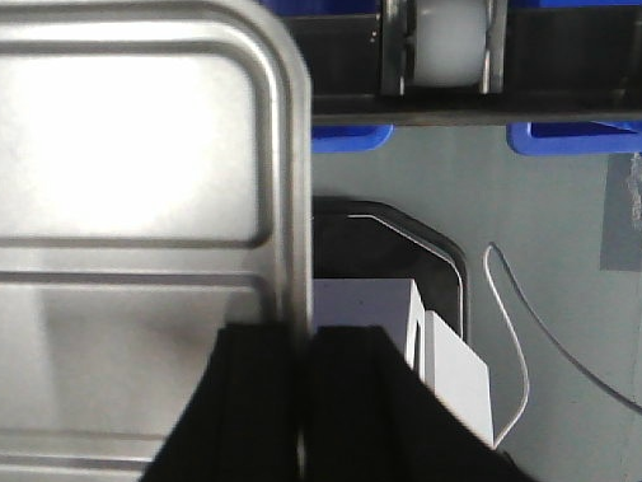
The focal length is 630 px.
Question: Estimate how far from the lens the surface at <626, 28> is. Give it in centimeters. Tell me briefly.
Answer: The camera is separated from the surface at <626, 28> by 21.2 centimeters.

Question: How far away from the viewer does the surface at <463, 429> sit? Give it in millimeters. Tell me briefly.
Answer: Seen from the camera, the surface at <463, 429> lies at a depth of 84 millimeters.

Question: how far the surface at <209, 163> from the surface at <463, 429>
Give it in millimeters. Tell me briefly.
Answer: As the crow flies, the surface at <209, 163> to the surface at <463, 429> is 67 millimeters.

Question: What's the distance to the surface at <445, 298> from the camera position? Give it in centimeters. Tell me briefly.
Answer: The surface at <445, 298> appears at a camera distance of 81.5 centimeters.

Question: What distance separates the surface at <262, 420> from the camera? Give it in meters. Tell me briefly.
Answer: The surface at <262, 420> sits 0.087 meters from the camera.

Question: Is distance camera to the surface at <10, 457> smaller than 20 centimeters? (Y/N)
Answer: Y

